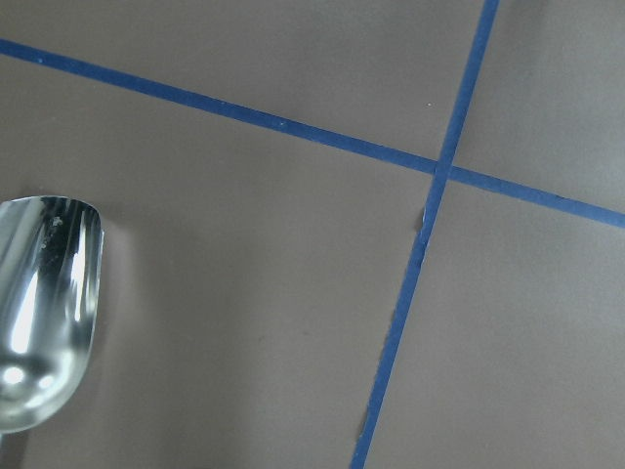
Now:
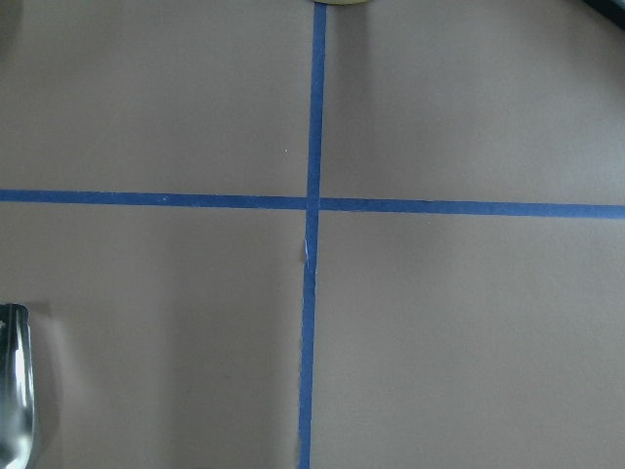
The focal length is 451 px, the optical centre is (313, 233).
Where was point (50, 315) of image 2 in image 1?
[119, 222]
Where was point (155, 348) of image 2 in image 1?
[233, 286]
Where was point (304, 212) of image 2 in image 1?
[430, 177]
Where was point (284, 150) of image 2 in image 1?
[427, 104]
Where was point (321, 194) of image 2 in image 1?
[454, 163]
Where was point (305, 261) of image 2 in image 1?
[419, 230]
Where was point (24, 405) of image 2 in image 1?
[76, 318]
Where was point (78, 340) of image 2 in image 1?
[146, 258]
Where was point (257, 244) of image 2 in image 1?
[372, 199]
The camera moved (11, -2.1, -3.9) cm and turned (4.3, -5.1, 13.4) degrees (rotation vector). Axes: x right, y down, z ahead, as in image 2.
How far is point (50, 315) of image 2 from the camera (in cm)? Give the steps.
Match in image 1: (119, 222)
Lens distortion: small
Corrected for the turn = (119, 222) rotated by (-4.3, 5.1, -13.4) degrees = (170, 295)
Shift in x = 170 - 50 = 120 px
Pixels from centre = 170 - 313 = -143 px
Depth = (focal length × move right - pixels from centre × move ahead) / shift = (451 × 11 - (-143) × (-3.9)) / 120 = (4961 - 557.7) / 120 = 4403.3 / 120 = 36.7 cm
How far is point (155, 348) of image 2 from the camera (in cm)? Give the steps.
Match in image 1: (233, 286)
Lens distortion: small
Corrected for the turn = (233, 286) rotated by (-4.3, 5.1, -13.4) degrees = (291, 332)
Shift in x = 291 - 155 = 136 px
Pixels from centre = 291 - 313 = -22 px
Depth = (focal length × move right - pixels from centre × move ahead) / shift = (451 × 11 - (-22) × (-3.9)) / 136 = (4961 - 85.8) / 136 = 4875.2 / 136 = 35.8 cm
